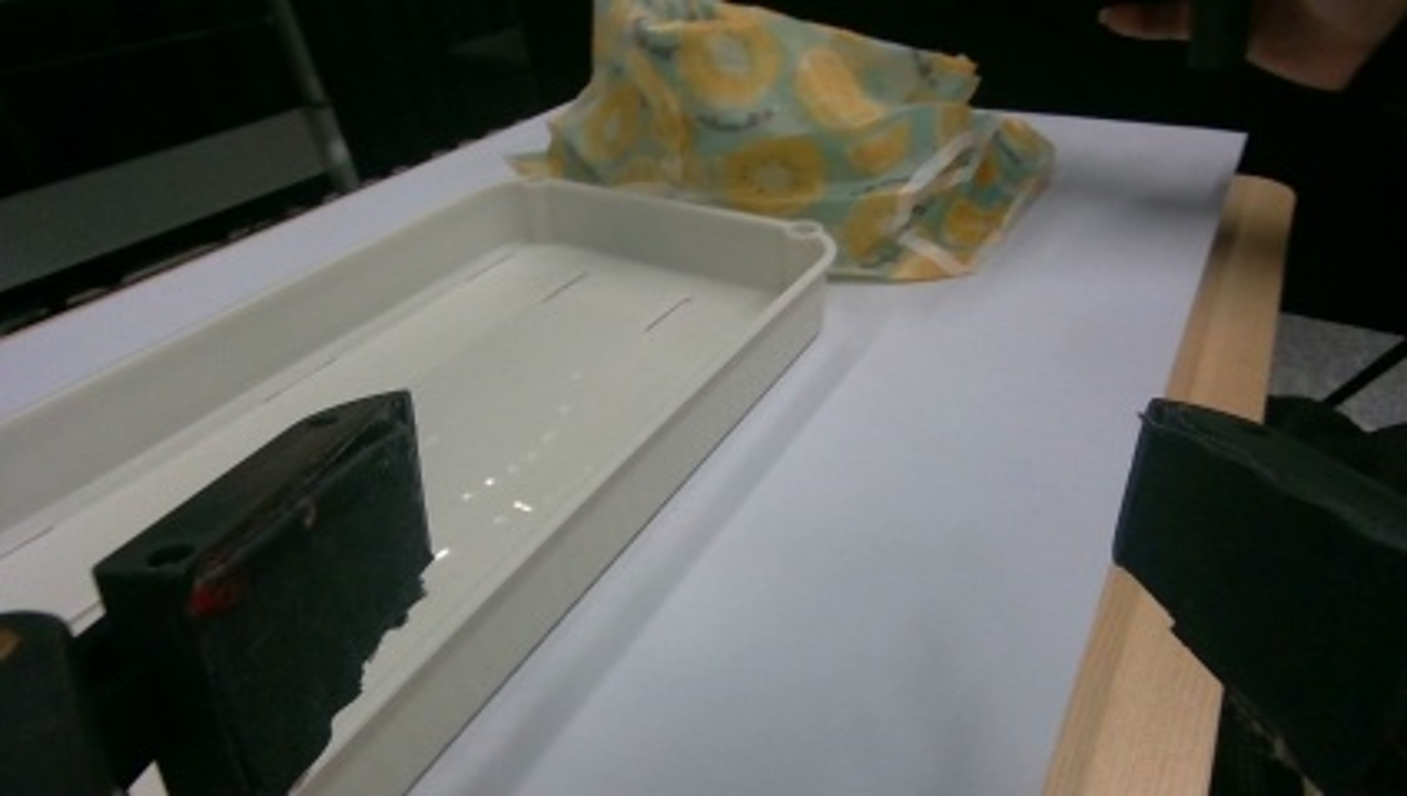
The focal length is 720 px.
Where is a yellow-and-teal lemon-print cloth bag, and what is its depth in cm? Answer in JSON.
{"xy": [754, 111], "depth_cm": 32.1}
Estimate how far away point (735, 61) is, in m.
0.317
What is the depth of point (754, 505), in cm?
24.4
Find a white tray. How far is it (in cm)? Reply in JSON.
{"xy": [582, 316], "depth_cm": 34.4}
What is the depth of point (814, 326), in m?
0.310
